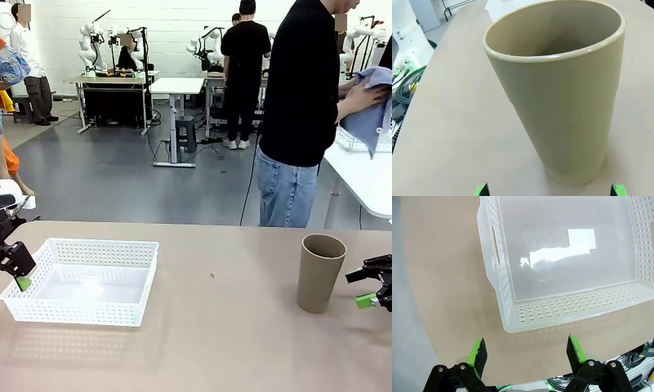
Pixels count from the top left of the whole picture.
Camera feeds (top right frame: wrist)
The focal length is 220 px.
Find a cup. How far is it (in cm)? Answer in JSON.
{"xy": [560, 94], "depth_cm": 11.4}
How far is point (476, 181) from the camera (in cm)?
24.0
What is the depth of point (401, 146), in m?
0.301
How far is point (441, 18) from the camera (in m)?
3.213
